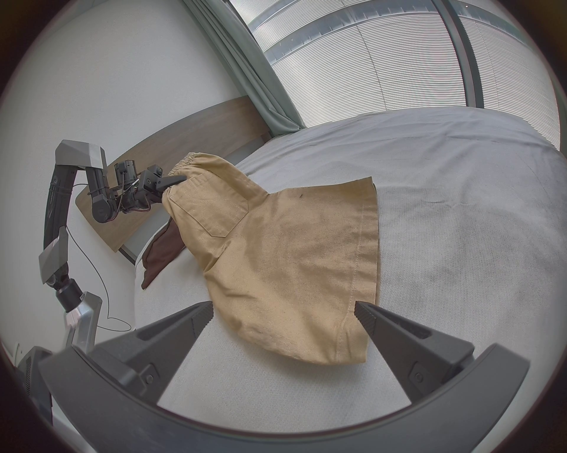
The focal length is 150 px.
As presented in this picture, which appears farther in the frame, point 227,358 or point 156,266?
point 156,266

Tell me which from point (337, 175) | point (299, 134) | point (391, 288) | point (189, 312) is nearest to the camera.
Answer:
point (189, 312)

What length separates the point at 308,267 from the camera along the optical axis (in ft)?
0.599

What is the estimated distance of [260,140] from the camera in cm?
122.6

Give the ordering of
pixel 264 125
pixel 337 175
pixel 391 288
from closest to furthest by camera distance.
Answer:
pixel 391 288 < pixel 337 175 < pixel 264 125

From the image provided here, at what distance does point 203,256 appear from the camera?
248 millimetres

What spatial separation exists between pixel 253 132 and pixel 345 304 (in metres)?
1.392

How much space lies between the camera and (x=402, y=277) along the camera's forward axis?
0.120 metres

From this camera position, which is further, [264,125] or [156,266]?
[264,125]

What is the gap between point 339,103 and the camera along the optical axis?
0.899 metres

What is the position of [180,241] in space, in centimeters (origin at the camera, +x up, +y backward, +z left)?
(-4.3, -40.2, 30.2)

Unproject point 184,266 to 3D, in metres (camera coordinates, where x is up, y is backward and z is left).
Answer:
(-0.096, -0.324, 0.237)

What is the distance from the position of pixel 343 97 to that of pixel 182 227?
4.171 ft

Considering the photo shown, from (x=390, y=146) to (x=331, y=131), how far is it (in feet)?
1.409

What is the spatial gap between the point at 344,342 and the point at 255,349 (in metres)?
0.092

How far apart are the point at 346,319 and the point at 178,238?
1.560ft

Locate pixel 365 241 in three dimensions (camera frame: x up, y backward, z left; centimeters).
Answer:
(-1.7, -16.7, -9.7)

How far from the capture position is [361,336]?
0.324 feet

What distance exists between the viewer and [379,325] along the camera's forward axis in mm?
61

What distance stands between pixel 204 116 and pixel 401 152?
118.3 cm

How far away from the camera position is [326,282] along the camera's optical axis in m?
0.156

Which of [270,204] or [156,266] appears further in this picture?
[156,266]

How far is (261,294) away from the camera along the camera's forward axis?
0.173 meters
